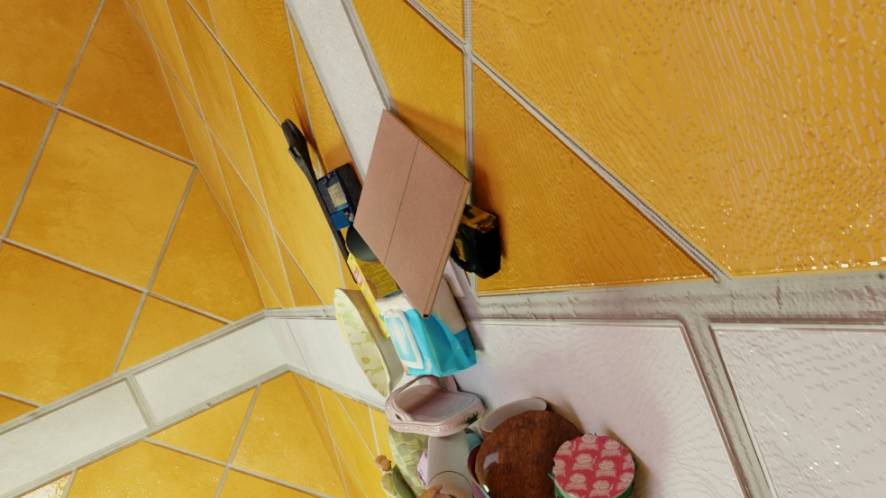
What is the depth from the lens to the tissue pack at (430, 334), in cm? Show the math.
Edges: (402, 292), (436, 376)
Real size across the line of sight: about 11.4 cm
Size in pixels = sqrt((436 - 402)^2 + (376 - 292)^2) = 91 px
Focal length: about 830 px
Distance = focal length * real size / size in pixels = 830 * 11.4 / 91 = 104.0 cm
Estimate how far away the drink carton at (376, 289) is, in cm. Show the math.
Edges: (347, 260), (388, 337)
Real size across the line of sight: about 12.7 cm
Size in pixels = sqrt((388 - 347)^2 + (337 - 260)^2) = 87 px
Distance = focal length * real size / size in pixels = 830 * 12.7 / 87 = 121.2 cm
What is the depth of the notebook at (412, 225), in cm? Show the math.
Edges: (383, 111), (424, 315)
Real size across the line of sight: about 21.4 cm
Size in pixels = sqrt((424 - 383)^2 + (315 - 111)^2) = 208 px
Distance = focal length * real size / size in pixels = 830 * 21.4 / 208 = 85.4 cm
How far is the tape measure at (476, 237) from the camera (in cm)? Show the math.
Edges: (476, 206), (476, 276)
Real size across the line of sight: about 6.7 cm
Size in pixels = 276 - 206 = 70 px
Distance = focal length * real size / size in pixels = 830 * 6.7 / 70 = 79.4 cm
